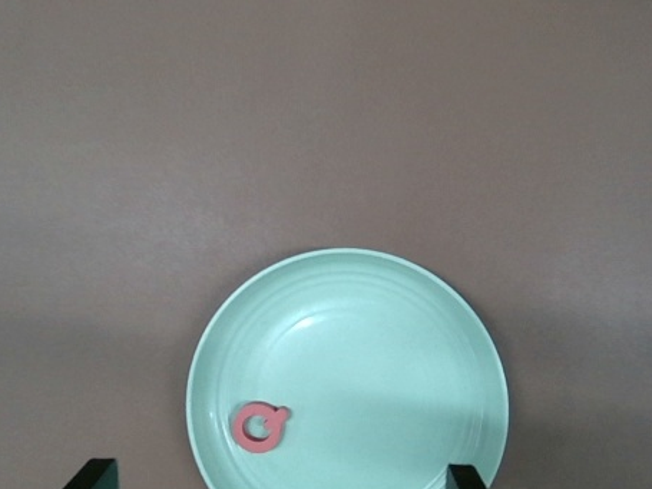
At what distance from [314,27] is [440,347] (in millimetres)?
229

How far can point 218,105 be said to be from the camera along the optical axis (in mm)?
383

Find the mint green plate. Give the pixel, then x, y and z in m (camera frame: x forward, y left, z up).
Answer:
(347,405), at (0.360, -0.014, -0.106)

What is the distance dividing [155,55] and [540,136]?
265mm

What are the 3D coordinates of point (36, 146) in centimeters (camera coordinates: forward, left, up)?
(38.9, 20.3, 6.8)

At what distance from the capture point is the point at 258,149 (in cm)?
37.9

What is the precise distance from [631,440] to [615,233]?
0.135 meters

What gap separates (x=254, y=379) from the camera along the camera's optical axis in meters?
0.363

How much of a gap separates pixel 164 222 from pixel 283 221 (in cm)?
8.2

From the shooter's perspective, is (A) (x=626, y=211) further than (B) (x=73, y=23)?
No

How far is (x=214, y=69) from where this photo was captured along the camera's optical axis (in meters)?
0.385

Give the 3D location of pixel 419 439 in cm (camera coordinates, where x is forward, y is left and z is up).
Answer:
(35.5, -6.1, -12.7)

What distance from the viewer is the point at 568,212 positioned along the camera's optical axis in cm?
36.5

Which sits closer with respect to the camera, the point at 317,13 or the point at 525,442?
the point at 525,442

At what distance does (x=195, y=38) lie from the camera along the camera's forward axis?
15.24 inches

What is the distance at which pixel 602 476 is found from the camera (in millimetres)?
352

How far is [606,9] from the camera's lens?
0.372 m

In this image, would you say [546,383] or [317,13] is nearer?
[546,383]
